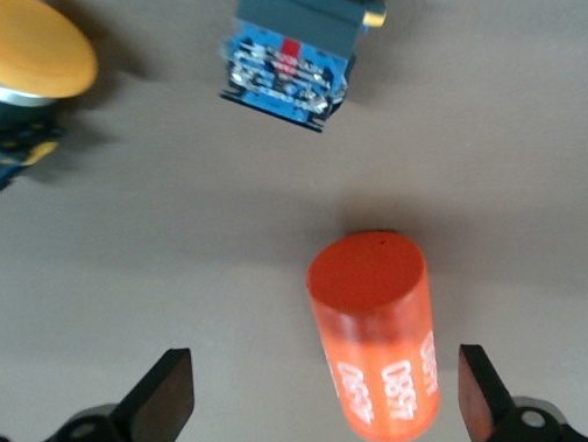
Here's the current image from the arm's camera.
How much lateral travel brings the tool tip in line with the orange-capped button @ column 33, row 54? left: 88 millimetres
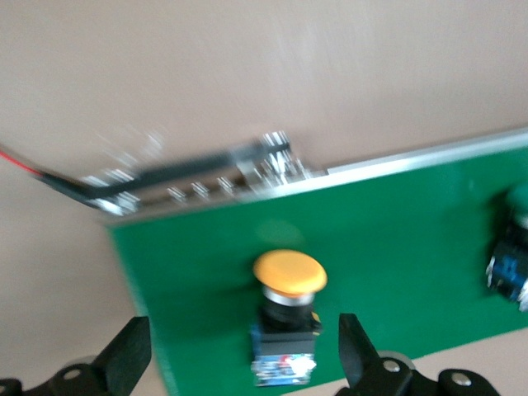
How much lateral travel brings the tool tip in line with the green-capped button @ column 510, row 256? right: 174 millimetres
